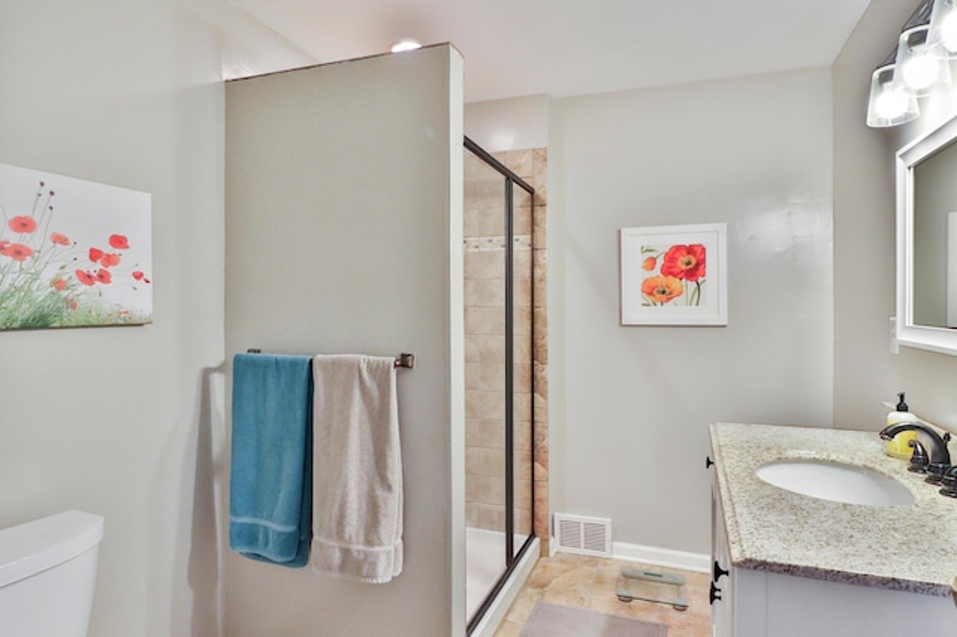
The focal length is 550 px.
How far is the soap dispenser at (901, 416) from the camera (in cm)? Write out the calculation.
Endpoints: (901, 391), (901, 460)
Physical size ≈ 20.7 cm
Apparent size = 460 − 391 = 69 px
Distance from the camera = focal length × physical size ÷ apparent size = 550 × 20.7 ÷ 69 = 165.0 cm
